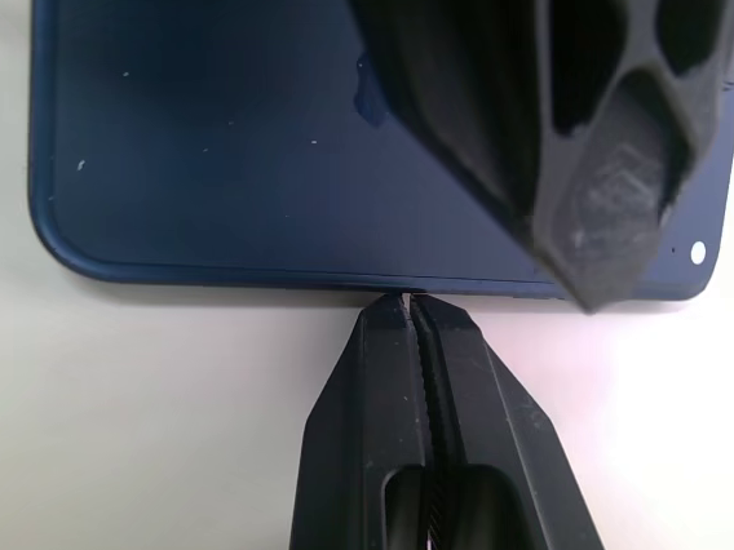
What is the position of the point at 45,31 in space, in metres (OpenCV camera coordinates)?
(-0.047, -0.036, 0.074)

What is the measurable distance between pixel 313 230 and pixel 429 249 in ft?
0.072

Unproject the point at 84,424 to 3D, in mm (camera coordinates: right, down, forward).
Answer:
(-49, 26, 87)

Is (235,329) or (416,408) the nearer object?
(416,408)

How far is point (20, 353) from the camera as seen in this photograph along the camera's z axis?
3.29 inches

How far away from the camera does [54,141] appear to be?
0.074 meters

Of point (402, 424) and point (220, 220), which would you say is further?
point (220, 220)

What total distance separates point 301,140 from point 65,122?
3.6 cm

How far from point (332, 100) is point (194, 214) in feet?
0.098

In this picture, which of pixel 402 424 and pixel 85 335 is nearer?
pixel 402 424

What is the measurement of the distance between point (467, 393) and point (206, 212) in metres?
0.049

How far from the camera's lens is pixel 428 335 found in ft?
0.250

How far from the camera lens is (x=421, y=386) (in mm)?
68

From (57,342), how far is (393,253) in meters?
0.060

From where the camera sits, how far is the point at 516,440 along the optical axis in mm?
61

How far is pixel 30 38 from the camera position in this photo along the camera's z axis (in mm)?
80

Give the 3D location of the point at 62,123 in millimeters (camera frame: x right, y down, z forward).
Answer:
(-45, -23, 74)

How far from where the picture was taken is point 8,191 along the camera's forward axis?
0.082 metres

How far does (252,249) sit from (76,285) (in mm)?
31

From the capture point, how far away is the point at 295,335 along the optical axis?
0.097 meters

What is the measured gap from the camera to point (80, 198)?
0.076 m
